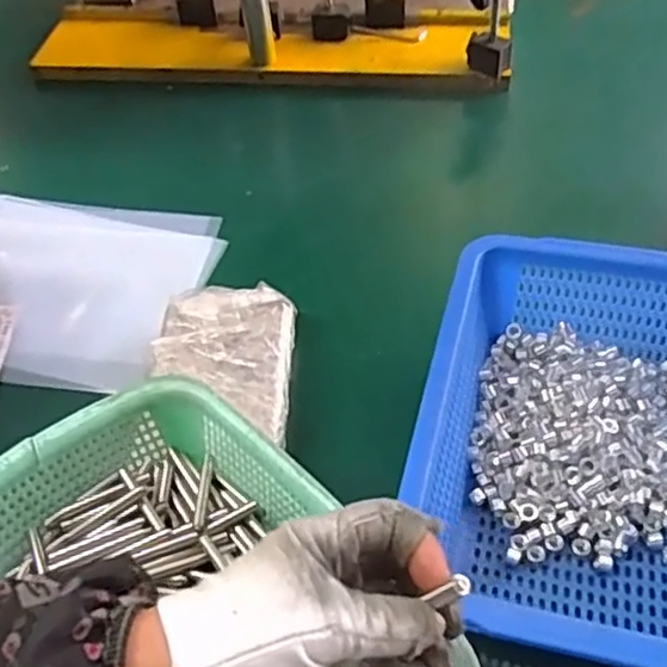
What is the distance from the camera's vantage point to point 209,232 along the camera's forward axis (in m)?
0.803

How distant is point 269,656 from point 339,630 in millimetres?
26

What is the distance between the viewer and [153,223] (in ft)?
2.654

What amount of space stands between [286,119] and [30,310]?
1.249ft

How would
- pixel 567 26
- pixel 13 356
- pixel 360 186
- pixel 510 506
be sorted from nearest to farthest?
pixel 510 506, pixel 13 356, pixel 360 186, pixel 567 26

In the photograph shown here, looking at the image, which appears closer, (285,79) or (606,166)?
(606,166)

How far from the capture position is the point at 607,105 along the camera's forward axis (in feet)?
3.060

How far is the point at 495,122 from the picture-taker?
0.914 m

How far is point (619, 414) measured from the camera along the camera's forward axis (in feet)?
1.842

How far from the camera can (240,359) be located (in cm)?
61.6

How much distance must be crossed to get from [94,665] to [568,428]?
382 millimetres

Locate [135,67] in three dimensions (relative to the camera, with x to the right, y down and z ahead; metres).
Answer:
(-0.259, -0.349, 1.008)

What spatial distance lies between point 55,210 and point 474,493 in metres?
0.547

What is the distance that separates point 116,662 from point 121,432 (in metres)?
0.255

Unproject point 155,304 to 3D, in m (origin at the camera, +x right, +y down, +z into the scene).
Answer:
(-0.164, -0.027, 0.713)

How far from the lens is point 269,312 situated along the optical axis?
0.648 meters

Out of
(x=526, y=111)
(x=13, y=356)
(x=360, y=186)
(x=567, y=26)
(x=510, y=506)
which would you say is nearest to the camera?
(x=510, y=506)

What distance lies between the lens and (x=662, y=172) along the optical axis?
32.40 inches

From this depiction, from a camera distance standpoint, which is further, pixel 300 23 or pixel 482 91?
pixel 300 23

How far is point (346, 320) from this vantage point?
0.724m

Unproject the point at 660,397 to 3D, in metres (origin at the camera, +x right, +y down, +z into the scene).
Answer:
(0.251, 0.049, 0.589)

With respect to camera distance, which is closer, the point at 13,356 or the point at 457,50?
the point at 13,356

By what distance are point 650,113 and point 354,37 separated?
1.259 feet
